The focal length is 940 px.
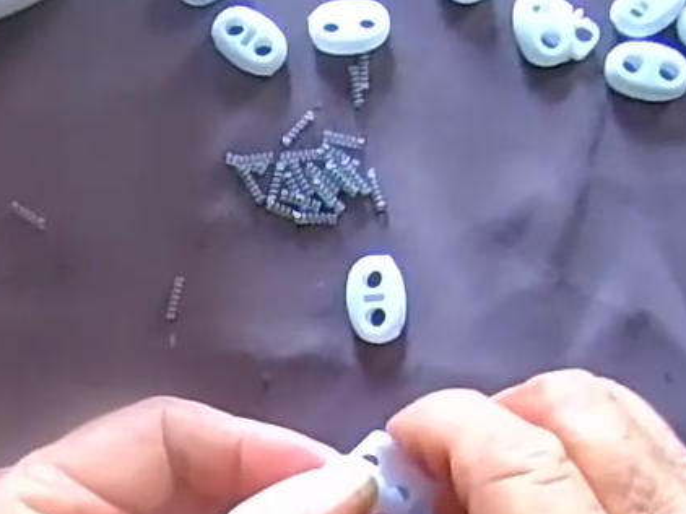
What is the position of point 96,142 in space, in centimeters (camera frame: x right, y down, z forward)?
(-6.8, -3.2, 25.6)

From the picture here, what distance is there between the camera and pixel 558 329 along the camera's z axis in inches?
10.08

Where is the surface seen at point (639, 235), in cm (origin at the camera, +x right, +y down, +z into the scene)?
(8.0, -0.6, 26.3)

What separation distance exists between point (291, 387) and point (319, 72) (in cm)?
8.8

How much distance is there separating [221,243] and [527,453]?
0.113 m

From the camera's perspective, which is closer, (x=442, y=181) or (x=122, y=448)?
(x=122, y=448)

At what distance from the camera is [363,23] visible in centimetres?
26.6

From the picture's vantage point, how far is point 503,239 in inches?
10.16

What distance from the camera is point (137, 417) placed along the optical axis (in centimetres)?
20.4

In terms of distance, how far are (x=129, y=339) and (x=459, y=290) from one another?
89 millimetres

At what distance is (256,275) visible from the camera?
0.833ft

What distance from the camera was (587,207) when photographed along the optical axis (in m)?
0.263

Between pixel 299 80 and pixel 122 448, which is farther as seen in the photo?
pixel 299 80

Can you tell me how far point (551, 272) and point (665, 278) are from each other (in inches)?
1.21

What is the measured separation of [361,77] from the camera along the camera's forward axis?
0.265 m

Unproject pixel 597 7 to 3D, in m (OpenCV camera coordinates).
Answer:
(0.071, -0.070, 0.270)

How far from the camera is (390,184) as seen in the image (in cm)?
25.9

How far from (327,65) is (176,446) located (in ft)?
0.386

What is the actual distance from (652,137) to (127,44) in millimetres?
149

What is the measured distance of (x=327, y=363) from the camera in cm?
25.0
